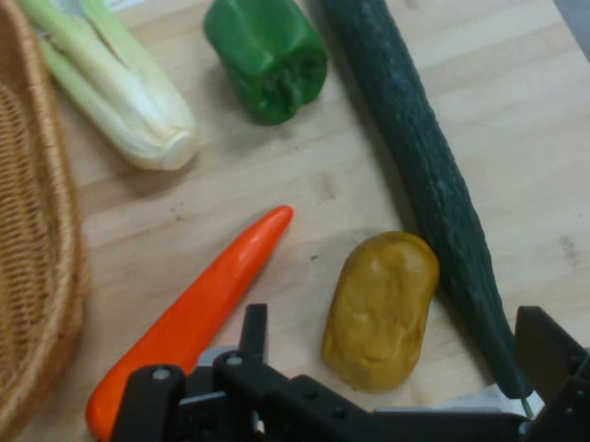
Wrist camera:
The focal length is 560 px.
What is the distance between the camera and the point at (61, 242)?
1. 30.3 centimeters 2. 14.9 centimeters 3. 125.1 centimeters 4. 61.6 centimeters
1. 30.3 centimeters
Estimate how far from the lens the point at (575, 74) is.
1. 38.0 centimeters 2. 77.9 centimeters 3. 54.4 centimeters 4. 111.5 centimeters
1. 38.0 centimeters
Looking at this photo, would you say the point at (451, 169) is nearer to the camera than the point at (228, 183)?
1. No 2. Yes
2. Yes
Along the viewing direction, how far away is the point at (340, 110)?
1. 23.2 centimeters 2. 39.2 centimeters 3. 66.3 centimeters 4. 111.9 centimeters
2. 39.2 centimeters
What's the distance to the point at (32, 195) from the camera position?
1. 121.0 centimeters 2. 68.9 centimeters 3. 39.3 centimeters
3. 39.3 centimeters
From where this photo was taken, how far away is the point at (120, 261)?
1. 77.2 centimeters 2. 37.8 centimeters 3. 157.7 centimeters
2. 37.8 centimeters
